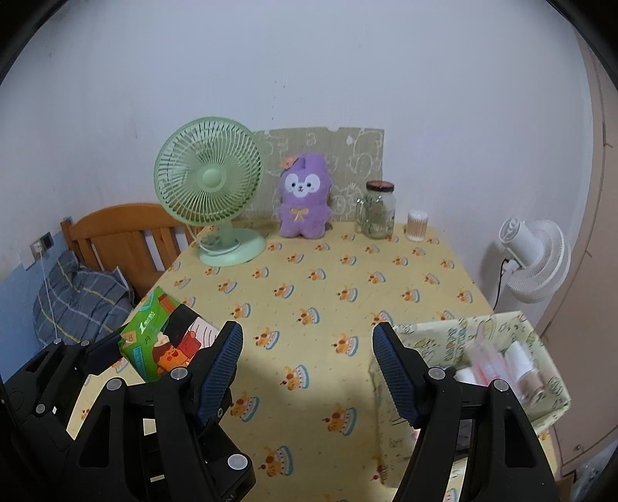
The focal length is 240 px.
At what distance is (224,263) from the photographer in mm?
518

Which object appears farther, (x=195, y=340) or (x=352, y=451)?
(x=352, y=451)

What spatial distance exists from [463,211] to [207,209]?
2.382 ft

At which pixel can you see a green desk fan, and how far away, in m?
(209, 192), 0.390 m

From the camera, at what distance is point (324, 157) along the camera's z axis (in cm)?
60.2

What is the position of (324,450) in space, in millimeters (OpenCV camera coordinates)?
(19, 197, 196)

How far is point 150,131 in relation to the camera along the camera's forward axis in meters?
0.561

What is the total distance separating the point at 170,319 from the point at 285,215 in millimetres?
501

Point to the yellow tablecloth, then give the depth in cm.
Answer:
[309,277], 46.6 cm

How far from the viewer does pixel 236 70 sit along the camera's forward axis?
1.543 ft

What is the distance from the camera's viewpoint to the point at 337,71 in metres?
0.466

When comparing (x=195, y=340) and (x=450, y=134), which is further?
(x=450, y=134)

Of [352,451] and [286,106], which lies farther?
[286,106]

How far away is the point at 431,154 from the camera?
55.8cm

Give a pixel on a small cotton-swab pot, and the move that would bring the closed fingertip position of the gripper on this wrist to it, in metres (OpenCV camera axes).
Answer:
(417, 226), offset (0.282, -0.135, 0.429)

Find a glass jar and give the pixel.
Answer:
(379, 210)

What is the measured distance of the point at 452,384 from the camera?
0.063 meters

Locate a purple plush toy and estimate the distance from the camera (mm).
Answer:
(305, 202), 569 mm

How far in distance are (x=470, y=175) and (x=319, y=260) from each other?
1.794ft

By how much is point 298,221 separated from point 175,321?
1.608 ft

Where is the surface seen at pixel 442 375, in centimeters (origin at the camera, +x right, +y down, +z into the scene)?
(4.8, 3.9, 6.9)

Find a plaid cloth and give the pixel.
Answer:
[80, 298]

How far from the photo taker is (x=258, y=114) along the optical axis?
0.544 meters
